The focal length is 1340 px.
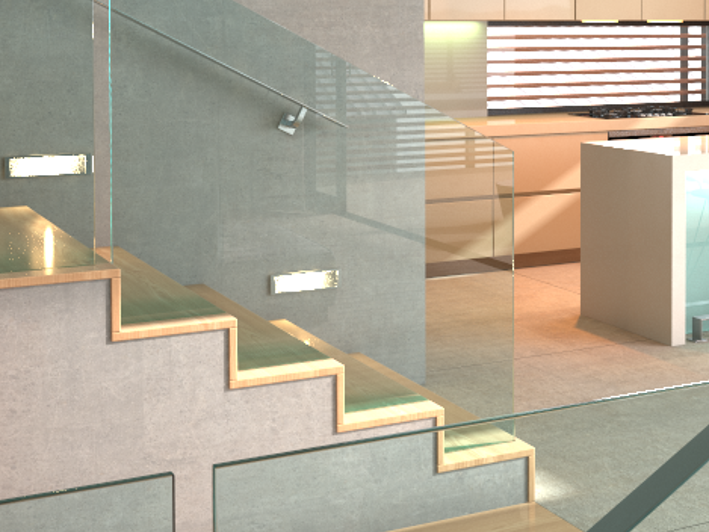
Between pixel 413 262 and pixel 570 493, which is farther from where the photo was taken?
pixel 413 262

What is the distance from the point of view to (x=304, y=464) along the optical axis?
1784mm

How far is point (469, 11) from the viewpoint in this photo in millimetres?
8089

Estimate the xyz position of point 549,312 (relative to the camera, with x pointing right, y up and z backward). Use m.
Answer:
(1.02, -0.25, -7.07)

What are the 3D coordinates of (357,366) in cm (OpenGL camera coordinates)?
(1, -30, -416)

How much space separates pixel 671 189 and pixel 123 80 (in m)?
3.20

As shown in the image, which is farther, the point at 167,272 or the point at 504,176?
the point at 504,176

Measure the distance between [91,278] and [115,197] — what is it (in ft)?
0.78

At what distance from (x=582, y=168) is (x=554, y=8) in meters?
1.87

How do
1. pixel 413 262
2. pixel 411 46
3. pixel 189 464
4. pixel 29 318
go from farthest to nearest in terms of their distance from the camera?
pixel 411 46
pixel 413 262
pixel 189 464
pixel 29 318

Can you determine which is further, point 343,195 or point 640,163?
point 640,163

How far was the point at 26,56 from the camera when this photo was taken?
363 cm

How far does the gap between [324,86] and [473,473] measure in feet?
7.39

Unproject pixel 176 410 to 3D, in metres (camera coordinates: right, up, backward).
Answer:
(-0.48, -0.39, -3.87)

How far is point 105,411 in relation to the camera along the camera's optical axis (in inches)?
149

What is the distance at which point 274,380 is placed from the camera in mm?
3965

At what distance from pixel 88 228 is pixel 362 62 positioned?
6.39 ft

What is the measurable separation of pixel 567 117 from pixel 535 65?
0.55m

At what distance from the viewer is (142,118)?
3781 mm

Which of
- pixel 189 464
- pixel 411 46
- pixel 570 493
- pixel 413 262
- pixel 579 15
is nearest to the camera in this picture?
pixel 570 493

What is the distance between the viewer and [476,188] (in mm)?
4226

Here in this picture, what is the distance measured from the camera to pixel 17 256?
372 centimetres

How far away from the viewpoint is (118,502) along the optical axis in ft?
5.56
